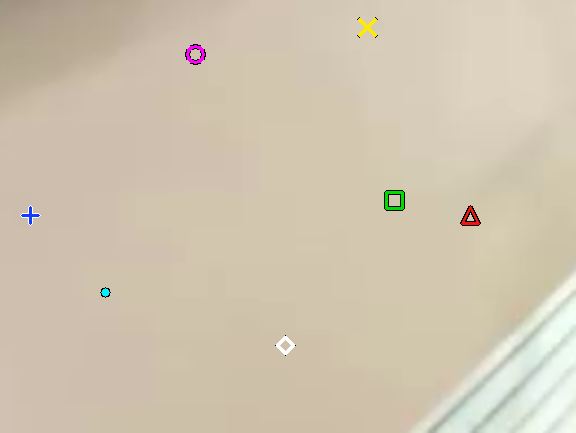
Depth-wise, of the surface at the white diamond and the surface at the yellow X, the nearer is the surface at the white diamond.
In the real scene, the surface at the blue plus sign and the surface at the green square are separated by 23.9 cm, point to point.
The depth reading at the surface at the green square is 53.3 cm.
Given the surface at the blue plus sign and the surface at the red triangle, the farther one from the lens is the surface at the red triangle.
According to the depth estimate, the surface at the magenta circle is 48.6 cm from the camera.
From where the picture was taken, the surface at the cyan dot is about 42.4 cm away.
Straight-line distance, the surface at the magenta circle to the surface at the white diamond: 18.5 cm.
